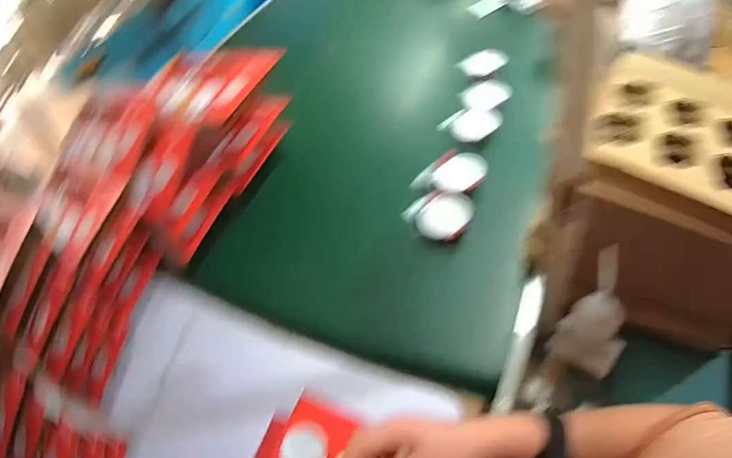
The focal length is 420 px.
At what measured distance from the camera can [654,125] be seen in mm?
430

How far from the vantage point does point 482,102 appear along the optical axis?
0.820m

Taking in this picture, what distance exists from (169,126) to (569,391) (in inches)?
32.53

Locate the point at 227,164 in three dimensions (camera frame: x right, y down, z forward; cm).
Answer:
(-29.1, -12.9, 84.3)

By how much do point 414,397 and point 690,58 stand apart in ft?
2.956

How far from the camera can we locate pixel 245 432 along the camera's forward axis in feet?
2.008

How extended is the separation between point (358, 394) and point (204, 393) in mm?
281

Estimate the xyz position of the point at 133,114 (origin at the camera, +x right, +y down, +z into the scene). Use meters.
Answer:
(-0.457, -0.206, 0.707)

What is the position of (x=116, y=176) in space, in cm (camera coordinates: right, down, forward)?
(-46.8, -8.6, 68.3)

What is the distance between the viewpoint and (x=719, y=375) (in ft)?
1.425

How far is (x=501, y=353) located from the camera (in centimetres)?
56.9

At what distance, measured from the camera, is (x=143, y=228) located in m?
0.731

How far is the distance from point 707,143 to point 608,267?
216 millimetres

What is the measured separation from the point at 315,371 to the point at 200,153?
470 millimetres

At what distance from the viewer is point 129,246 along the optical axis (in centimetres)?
72.2

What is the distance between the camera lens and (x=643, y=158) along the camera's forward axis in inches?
15.67

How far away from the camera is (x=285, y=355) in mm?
651

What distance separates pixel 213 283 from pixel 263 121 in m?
0.349
